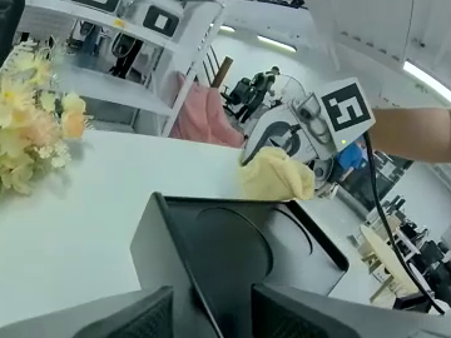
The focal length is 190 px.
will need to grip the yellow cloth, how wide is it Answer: ~7.5 cm
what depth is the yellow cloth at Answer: ~25.8 cm
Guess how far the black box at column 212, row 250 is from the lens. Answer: ~12.1 cm
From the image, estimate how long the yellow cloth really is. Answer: ~10.6 cm
